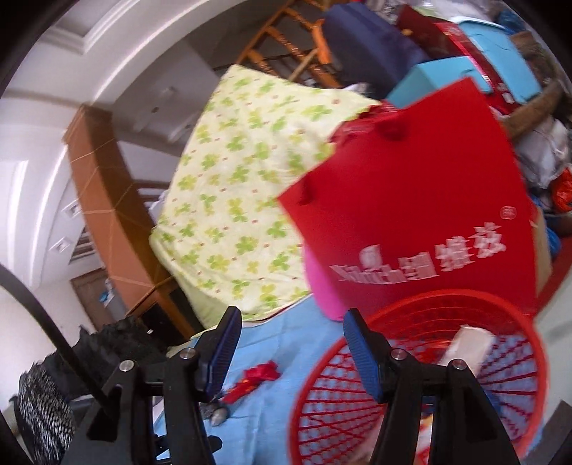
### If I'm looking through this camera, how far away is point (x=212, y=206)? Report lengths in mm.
1200

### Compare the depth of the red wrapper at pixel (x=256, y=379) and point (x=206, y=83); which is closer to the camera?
red wrapper at pixel (x=256, y=379)

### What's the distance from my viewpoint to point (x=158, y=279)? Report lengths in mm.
1197

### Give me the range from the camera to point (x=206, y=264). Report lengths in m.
1.221

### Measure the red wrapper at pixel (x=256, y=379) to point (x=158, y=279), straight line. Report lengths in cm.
105.0

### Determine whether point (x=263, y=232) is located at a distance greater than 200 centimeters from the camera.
No

